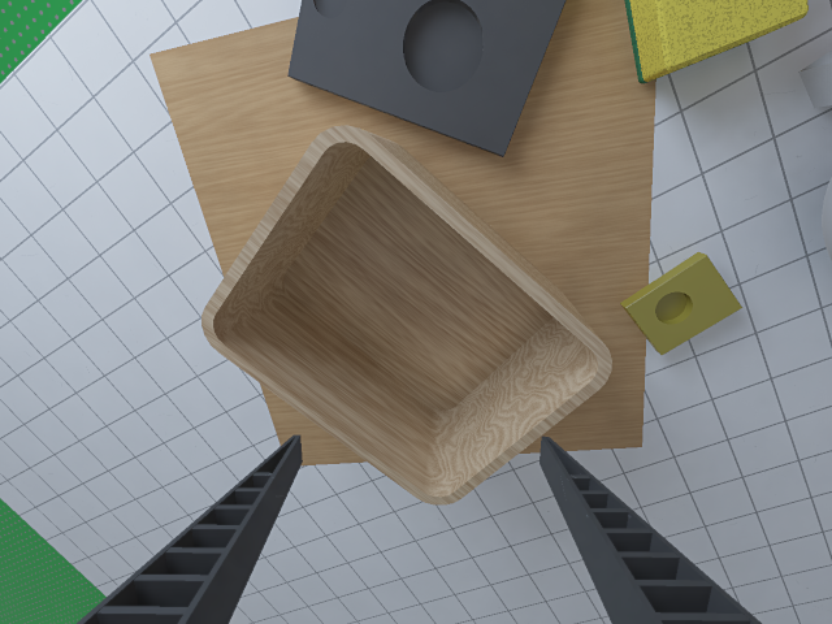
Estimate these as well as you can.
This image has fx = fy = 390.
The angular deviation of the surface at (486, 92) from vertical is 90°.
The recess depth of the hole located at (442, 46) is 8 millimeters.
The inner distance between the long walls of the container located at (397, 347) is 137 millimeters.
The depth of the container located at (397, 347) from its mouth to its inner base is 95 millimeters.
